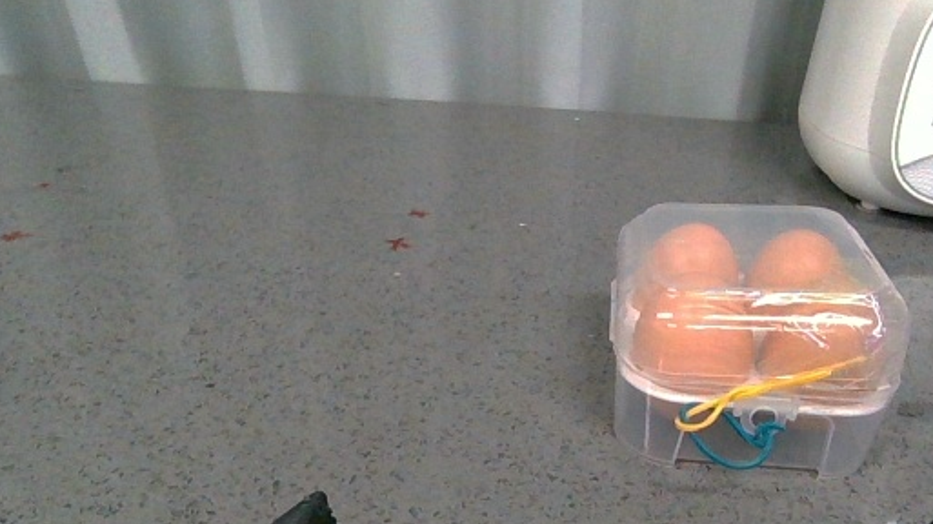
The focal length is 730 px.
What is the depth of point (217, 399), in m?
0.275
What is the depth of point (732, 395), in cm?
23.1
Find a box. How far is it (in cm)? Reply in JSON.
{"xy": [759, 321], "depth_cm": 23.6}
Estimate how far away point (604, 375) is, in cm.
30.3
